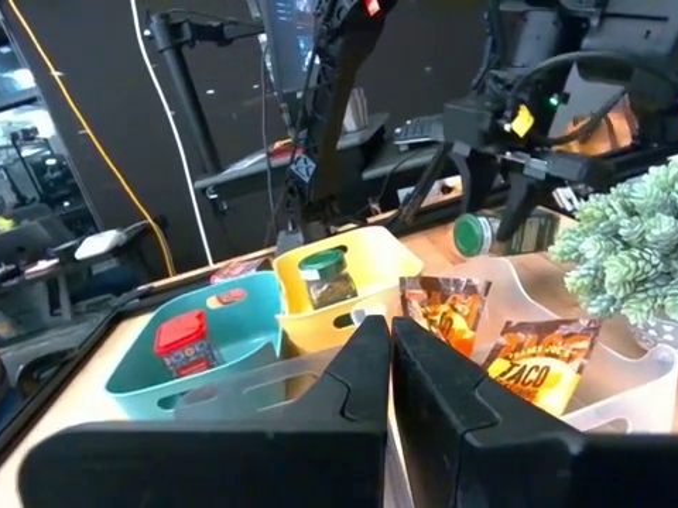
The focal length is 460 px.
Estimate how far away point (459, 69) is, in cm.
293.0
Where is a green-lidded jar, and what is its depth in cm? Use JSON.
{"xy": [322, 273], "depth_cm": 40.9}
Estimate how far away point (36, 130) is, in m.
3.17
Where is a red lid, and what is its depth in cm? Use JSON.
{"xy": [181, 332], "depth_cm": 42.0}
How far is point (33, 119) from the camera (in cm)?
314.4
